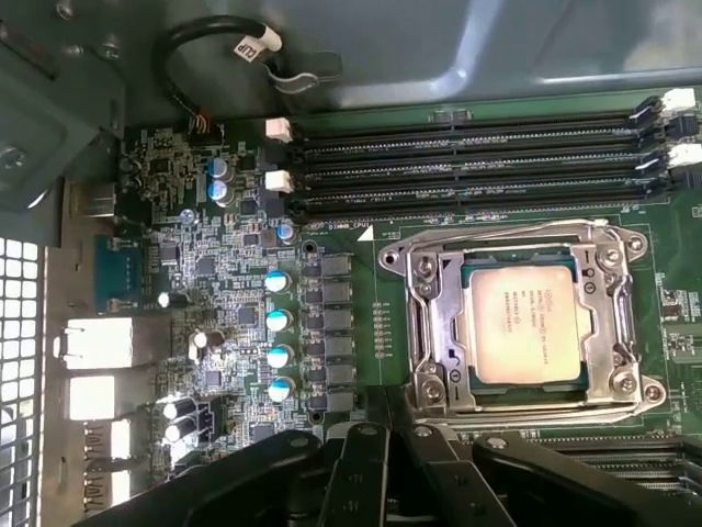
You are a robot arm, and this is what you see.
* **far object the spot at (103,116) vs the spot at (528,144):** the spot at (528,144)
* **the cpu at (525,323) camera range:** 16 cm
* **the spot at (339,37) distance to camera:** 14 cm
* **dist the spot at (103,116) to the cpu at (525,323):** 16 cm
